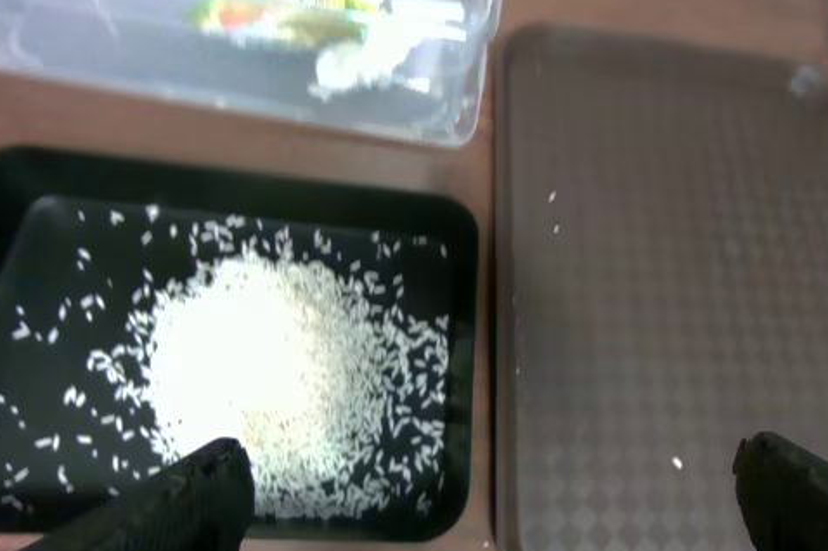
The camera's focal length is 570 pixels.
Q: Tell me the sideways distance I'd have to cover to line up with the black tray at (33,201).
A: 262mm to the left.
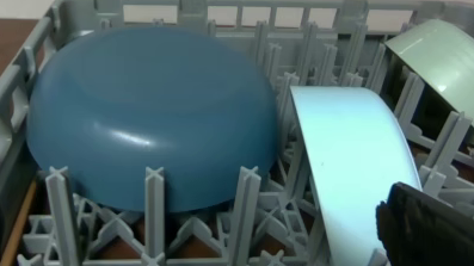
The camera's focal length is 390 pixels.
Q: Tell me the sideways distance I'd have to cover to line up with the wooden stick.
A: 112mm to the left.
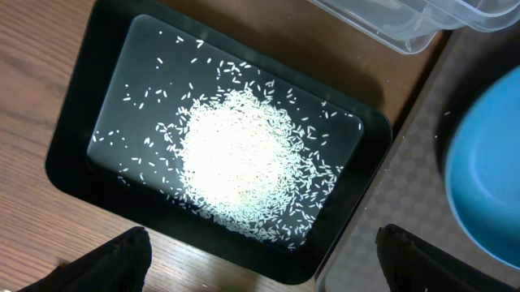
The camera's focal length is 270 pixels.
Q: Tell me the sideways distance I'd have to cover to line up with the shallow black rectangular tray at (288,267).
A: 28mm to the right.
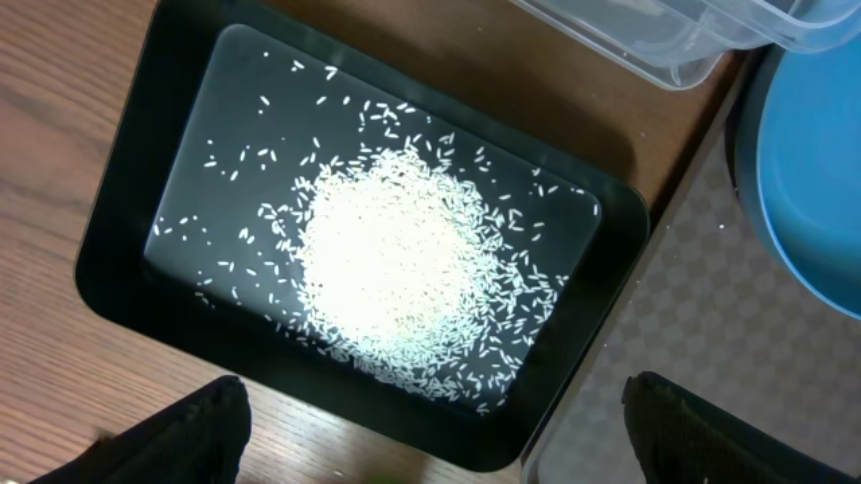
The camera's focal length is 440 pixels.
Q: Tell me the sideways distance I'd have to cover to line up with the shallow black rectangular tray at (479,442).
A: 29mm to the right.
